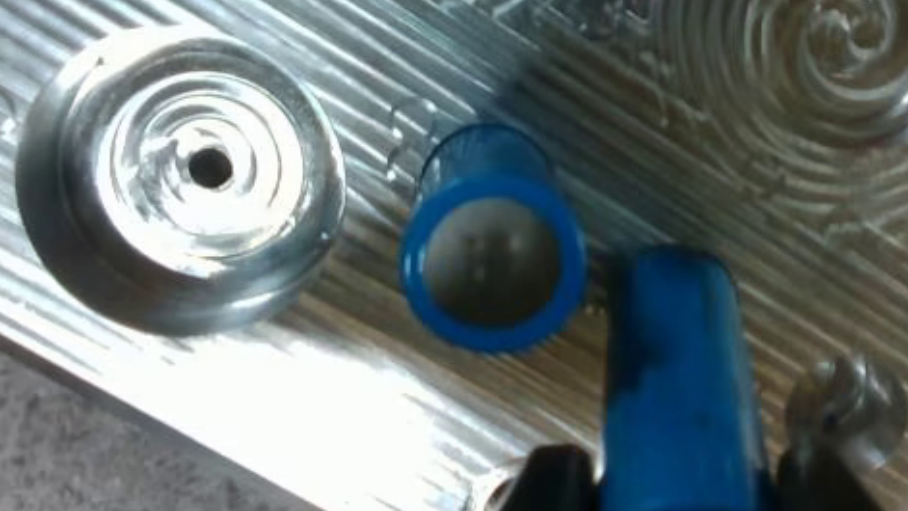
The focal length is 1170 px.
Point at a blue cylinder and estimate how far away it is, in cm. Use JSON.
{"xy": [494, 249], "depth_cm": 11.4}
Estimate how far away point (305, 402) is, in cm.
15.9
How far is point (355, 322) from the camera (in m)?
0.158
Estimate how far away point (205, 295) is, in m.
0.156
